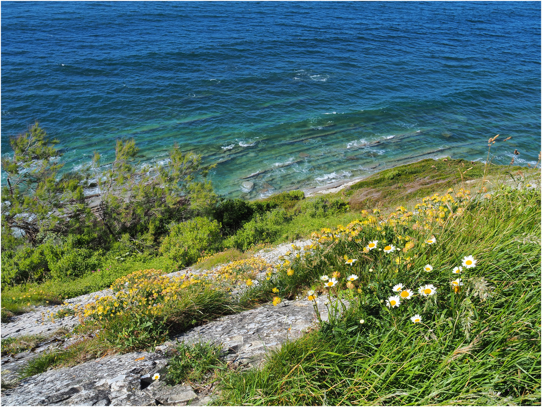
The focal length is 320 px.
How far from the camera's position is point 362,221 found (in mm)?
5402

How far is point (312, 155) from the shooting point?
26.0 metres

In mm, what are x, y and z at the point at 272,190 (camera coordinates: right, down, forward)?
(92, -885, 22281)

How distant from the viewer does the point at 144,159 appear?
24.1 metres

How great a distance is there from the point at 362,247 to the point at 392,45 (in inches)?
2158

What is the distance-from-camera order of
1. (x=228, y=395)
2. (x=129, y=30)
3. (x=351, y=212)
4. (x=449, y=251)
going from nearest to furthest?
(x=228, y=395) < (x=449, y=251) < (x=351, y=212) < (x=129, y=30)

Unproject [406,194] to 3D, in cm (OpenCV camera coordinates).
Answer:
(764, -50, 1798)

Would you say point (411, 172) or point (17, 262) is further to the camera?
point (411, 172)

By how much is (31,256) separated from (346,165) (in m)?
20.6

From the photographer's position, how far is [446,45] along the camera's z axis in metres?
52.8

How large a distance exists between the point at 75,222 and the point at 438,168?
21914 mm

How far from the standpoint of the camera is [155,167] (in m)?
22.8

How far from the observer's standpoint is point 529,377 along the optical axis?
2.52 metres

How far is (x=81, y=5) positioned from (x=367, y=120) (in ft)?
197

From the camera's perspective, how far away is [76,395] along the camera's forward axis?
3596mm

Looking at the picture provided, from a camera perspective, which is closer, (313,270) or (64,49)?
(313,270)

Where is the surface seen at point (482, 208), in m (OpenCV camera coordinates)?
(3.13, 0.07, 4.71)

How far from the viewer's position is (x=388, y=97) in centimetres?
3503

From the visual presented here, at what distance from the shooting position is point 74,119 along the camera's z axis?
28.1 m

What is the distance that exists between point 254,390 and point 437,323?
1.83 meters

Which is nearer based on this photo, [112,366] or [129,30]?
[112,366]

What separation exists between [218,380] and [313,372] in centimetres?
115

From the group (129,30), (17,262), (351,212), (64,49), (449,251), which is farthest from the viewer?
(129,30)
